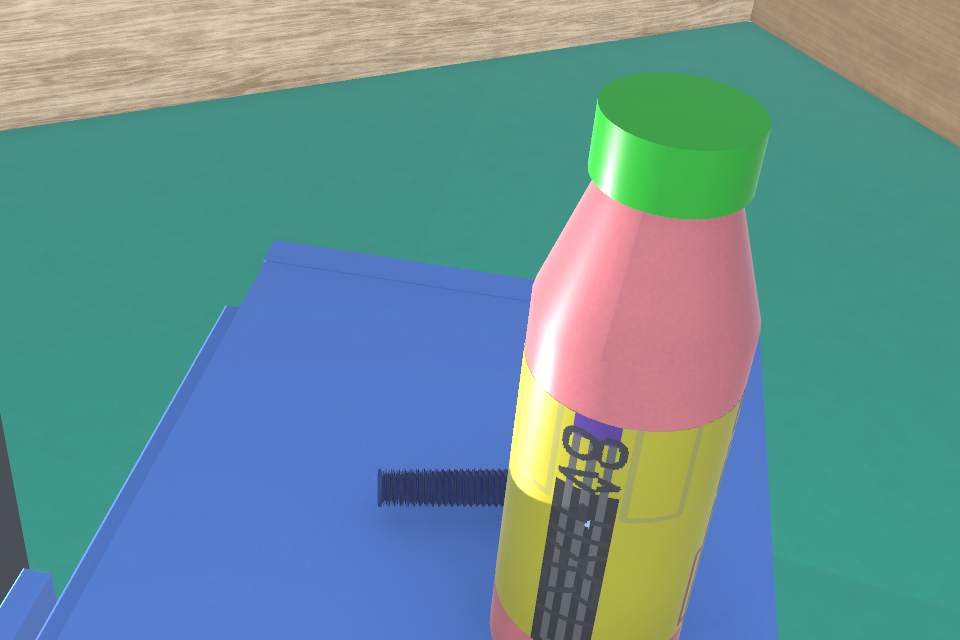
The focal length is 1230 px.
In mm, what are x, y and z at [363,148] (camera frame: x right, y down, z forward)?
(-302, -444, 3199)

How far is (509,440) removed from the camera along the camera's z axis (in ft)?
1.123

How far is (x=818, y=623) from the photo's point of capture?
201.2 cm

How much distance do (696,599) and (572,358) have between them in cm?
10.4

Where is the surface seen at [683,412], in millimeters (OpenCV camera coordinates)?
(37, 17, 225)

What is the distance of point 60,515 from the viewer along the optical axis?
2.067 metres

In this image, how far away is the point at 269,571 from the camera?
296 millimetres

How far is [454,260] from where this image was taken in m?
2.802

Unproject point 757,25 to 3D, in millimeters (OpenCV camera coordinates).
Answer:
(927, -984, 4124)

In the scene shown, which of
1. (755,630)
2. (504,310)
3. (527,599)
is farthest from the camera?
(504,310)

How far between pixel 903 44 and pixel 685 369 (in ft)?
12.045

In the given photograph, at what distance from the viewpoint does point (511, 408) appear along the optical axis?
35.4 cm

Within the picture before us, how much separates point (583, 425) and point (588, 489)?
1.5 centimetres

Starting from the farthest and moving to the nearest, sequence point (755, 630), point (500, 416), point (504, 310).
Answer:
point (504, 310) > point (500, 416) > point (755, 630)

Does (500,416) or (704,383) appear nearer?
(704,383)

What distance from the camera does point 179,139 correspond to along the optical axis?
124.27 inches

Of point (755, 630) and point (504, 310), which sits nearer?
point (755, 630)

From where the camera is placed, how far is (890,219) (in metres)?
3.123

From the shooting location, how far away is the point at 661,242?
21.2cm

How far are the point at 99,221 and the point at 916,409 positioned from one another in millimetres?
1823

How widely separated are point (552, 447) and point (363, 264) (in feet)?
0.598

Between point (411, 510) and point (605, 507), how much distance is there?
90mm
